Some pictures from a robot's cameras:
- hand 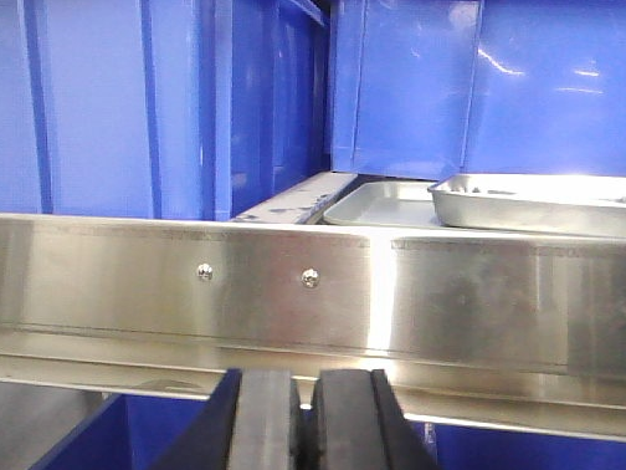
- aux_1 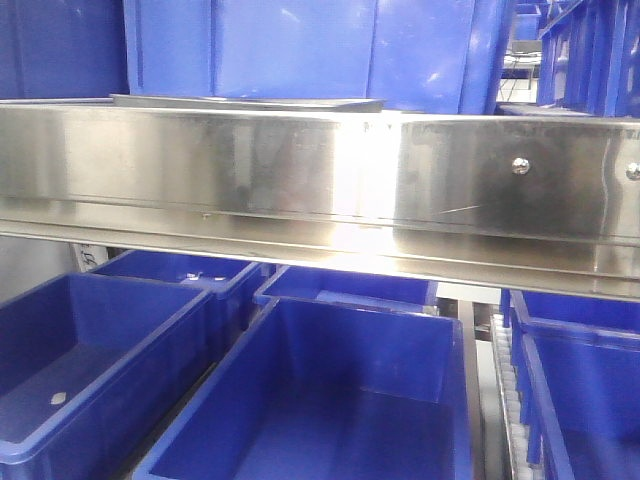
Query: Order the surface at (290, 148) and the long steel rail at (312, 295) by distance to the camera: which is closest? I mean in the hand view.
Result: long steel rail at (312, 295)
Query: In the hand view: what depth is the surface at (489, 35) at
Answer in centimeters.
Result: 54.8
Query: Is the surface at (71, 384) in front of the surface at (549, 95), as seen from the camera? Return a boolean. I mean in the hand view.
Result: true
